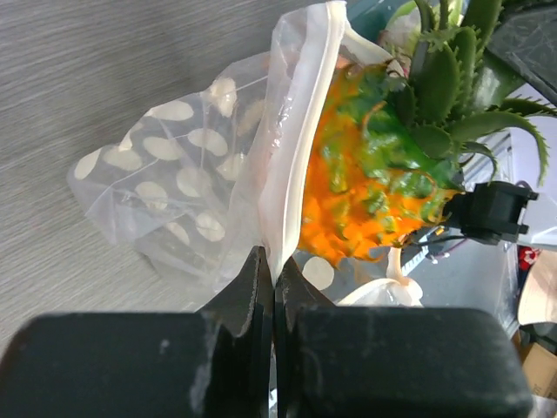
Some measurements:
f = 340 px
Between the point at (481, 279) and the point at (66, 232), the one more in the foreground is the point at (66, 232).
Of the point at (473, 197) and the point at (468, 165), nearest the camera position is the point at (473, 197).
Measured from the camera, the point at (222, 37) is 337 mm away.
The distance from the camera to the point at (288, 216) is 124 mm.
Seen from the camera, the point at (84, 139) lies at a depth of 283 mm.
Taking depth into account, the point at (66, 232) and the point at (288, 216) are 244 mm apart.
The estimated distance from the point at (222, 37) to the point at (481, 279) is 736 mm.
